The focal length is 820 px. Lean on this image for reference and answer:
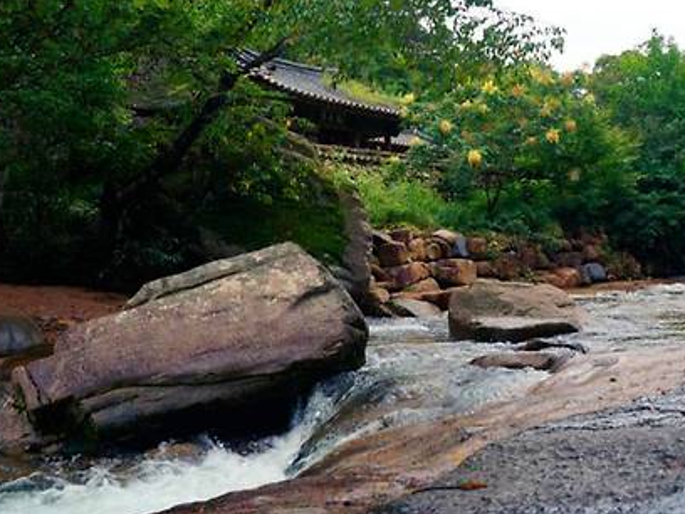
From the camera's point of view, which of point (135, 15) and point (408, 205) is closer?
point (135, 15)

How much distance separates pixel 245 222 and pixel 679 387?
8.90m

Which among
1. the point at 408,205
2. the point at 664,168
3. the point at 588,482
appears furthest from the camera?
the point at 664,168

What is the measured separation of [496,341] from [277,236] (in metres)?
4.95

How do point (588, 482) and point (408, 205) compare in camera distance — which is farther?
point (408, 205)

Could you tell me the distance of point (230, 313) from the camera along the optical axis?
6144mm

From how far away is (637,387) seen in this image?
4.68 meters

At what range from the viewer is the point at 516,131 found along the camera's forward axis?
20.6 m

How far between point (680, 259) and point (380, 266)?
1067 cm

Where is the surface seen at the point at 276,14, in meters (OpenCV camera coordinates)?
(-0.77, -2.81, 9.33)

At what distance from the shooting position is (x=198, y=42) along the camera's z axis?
9.70 meters

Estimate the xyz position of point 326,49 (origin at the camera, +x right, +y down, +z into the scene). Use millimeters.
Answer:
(-182, -2371, 9221)

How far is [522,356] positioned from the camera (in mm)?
6306

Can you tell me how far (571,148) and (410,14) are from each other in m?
11.9

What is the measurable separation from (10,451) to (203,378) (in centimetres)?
143

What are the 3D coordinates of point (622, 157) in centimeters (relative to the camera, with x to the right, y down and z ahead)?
(723, -259, 2101)

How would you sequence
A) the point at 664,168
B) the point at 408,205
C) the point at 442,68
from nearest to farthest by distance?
the point at 442,68, the point at 408,205, the point at 664,168

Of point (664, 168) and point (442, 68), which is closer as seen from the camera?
point (442, 68)

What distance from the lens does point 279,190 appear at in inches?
505

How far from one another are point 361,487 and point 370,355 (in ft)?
13.9

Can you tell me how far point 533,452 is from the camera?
3.22 m

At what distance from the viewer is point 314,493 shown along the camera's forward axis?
3.43 metres

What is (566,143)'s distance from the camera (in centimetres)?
2038
